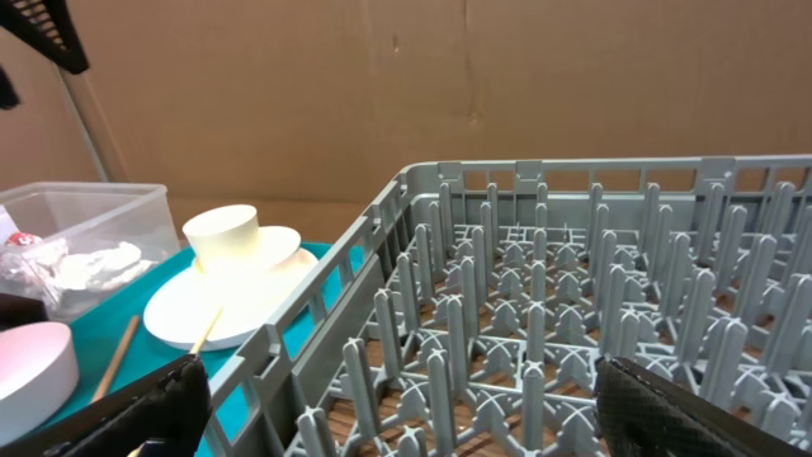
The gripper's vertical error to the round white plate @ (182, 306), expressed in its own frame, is 0.179 metres down.
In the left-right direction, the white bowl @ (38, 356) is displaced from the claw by 0.303 metres left.
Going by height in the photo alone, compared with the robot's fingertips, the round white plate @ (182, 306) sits higher.
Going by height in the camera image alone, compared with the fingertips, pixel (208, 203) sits higher.
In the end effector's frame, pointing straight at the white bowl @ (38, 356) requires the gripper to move down.
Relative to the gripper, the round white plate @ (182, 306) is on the left.
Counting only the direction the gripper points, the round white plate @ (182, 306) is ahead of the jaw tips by 0.277 metres.
